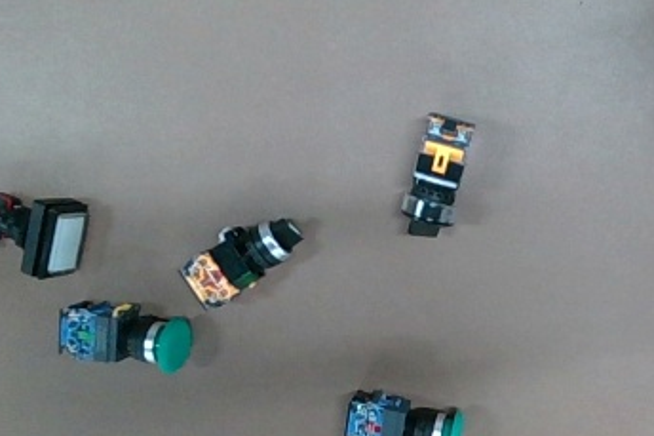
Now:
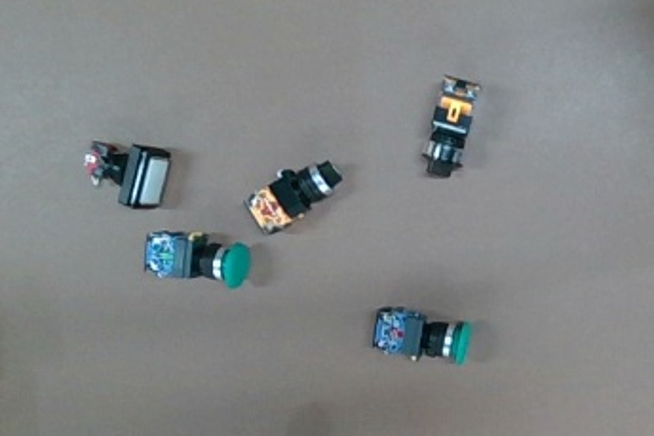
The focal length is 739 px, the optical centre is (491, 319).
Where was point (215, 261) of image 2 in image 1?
[147, 342]
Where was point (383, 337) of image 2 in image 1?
[356, 432]
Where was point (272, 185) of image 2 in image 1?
[214, 250]
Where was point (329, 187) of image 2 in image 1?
[285, 251]
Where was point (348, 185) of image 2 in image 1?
[310, 245]
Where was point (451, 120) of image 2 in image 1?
[438, 172]
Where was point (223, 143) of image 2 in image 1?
[152, 193]
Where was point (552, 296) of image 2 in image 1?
[563, 377]
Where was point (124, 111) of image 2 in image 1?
[25, 153]
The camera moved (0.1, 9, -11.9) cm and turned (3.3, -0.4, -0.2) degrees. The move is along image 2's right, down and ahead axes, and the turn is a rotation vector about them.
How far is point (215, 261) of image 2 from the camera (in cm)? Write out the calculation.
In image 1: (147, 342)
Lens distortion: small
With the camera's turn undone = (147, 342) rotated by (-3.3, 0.4, 0.2) degrees = (152, 383)
Disparity in y = 383 - 261 = 122 px
Pixels from centre = 383 - 319 = 64 px
Depth = (focal length · move down - pixels from centre · move ahead) / disparity = (739 · 9 - 64 · (-11.9)) / 122 = (6651 - (-761.6)) / 122 = 7412.6 / 122 = 60.8 cm
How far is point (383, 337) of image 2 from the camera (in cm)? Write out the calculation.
In image 1: (356, 432)
Lens distortion: small
With the camera's turn undone = (356, 432) rotated by (-3.3, 0.4, 0.2) degrees = (359, 475)
Disparity in y = 475 - 337 = 138 px
Pixels from centre = 475 - 319 = 156 px
Depth = (focal length · move down - pixels from centre · move ahead) / disparity = (739 · 9 - 156 · (-11.9)) / 138 = (6651 - (-1856.4)) / 138 = 8507.4 / 138 = 61.6 cm
